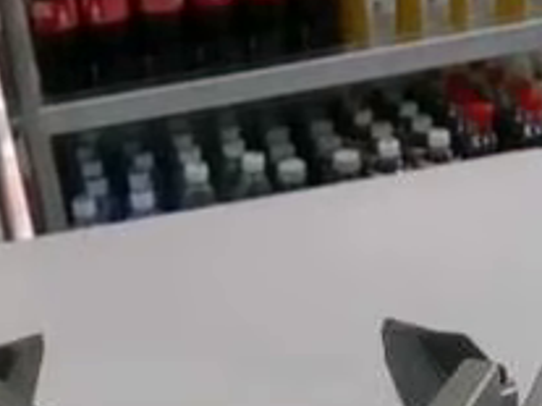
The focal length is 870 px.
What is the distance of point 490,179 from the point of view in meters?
0.659

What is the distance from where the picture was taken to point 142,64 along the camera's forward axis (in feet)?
3.794

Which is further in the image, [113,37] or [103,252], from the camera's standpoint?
[113,37]

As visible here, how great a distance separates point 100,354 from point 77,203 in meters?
0.733

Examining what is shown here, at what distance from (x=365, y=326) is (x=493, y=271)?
9.6 centimetres

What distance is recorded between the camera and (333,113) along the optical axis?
1.407 meters

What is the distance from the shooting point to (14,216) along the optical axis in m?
1.037

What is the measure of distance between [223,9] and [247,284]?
0.656m

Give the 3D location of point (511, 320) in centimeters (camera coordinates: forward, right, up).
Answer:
(50.1, 13.3, -6.5)

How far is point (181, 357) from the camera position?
1.629 ft

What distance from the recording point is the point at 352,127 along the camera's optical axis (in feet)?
4.437

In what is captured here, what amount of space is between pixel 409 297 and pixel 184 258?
156 mm

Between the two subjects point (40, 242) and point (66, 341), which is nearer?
point (66, 341)

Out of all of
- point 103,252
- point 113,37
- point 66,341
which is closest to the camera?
point 66,341

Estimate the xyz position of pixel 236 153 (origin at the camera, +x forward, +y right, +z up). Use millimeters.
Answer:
(1263, -52, 73)

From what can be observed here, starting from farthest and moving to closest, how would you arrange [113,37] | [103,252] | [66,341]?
[113,37], [103,252], [66,341]

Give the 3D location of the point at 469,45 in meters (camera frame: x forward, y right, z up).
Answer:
(1.205, 0.269, 0.216)

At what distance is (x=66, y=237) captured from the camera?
63.5cm

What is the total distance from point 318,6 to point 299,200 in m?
0.578

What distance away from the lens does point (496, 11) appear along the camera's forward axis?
1.217 meters

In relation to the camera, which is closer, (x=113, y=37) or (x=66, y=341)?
(x=66, y=341)

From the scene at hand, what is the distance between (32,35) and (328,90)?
21.02 inches

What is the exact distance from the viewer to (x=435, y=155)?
1262 mm
